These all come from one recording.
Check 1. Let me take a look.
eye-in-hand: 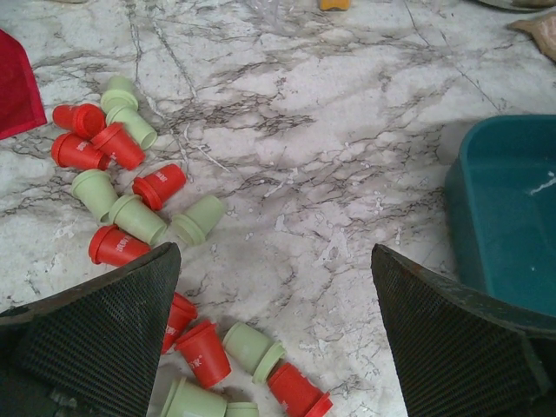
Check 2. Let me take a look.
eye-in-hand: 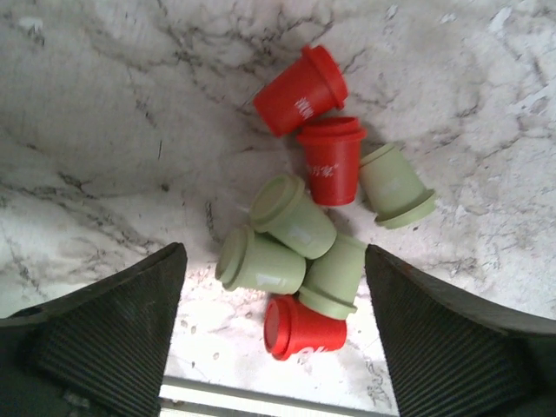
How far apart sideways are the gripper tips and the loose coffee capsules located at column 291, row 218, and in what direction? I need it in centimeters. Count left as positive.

-1.3

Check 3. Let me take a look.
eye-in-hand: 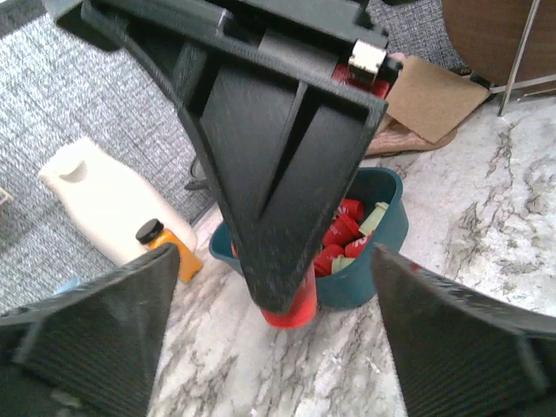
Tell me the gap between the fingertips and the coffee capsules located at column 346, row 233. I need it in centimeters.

25.8

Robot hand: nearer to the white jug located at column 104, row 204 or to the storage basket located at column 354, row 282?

storage basket

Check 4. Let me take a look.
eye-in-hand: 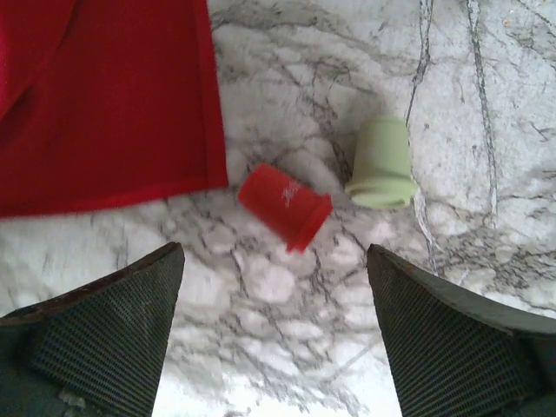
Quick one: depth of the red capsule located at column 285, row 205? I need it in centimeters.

16.5

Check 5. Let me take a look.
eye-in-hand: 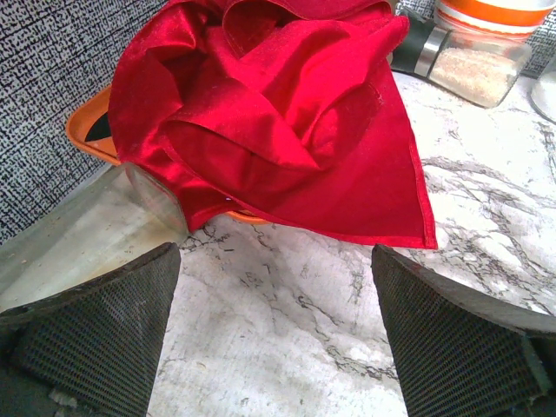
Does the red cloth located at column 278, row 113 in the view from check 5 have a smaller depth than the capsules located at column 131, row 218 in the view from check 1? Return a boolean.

True

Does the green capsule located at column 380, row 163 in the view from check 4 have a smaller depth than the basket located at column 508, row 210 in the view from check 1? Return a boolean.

True

